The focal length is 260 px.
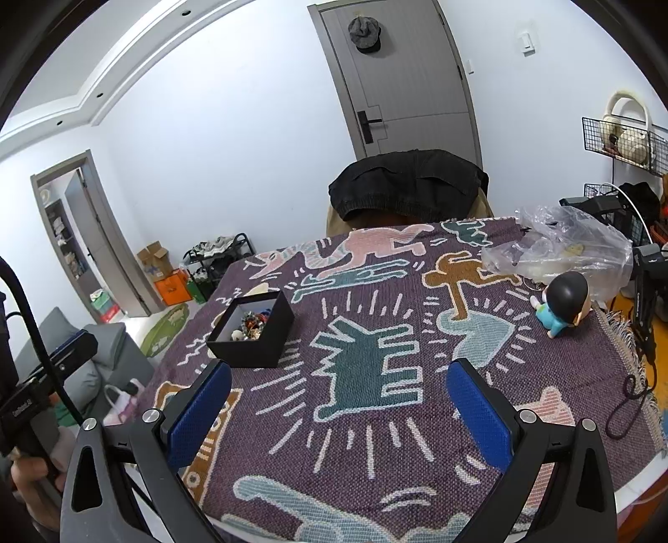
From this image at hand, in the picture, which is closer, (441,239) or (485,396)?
(485,396)

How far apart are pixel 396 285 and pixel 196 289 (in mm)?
2298

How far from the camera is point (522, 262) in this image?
29.4 cm

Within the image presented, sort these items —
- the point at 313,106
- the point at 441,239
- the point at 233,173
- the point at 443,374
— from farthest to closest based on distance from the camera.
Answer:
the point at 233,173, the point at 313,106, the point at 441,239, the point at 443,374

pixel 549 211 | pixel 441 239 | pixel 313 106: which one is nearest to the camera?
pixel 549 211

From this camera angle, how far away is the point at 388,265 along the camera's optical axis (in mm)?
510

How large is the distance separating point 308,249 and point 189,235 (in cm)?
198.1

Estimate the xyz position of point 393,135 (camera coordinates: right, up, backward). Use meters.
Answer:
(0.368, 1.018, -1.485)

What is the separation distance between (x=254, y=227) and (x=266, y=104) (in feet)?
3.263

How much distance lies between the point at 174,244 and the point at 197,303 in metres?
0.642

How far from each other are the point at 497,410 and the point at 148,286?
10.257 ft

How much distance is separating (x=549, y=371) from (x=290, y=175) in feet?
6.127

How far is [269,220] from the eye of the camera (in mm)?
1953

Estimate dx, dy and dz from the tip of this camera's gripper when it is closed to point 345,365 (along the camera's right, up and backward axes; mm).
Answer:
(9, -66, -203)

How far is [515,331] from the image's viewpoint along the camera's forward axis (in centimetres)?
28.5

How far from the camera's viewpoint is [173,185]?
5.933 feet

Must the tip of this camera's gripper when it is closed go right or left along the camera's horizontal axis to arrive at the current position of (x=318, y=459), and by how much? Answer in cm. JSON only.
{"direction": "left", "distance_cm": 2.2}

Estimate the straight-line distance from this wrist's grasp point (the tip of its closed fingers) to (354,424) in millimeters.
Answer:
171

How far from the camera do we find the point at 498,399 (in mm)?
71

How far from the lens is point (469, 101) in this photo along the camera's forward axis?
1229mm

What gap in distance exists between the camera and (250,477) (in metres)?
0.220

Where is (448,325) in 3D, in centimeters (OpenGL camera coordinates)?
(15.4, -5.3, -33.5)

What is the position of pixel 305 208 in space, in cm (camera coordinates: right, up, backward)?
(-24.4, 59.9, -186.9)

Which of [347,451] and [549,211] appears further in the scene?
[549,211]

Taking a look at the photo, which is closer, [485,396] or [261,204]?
[485,396]

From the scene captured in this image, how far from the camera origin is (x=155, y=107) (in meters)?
1.372

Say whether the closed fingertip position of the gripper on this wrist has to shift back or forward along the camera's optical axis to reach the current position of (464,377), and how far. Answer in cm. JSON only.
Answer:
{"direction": "back", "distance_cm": 3.8}
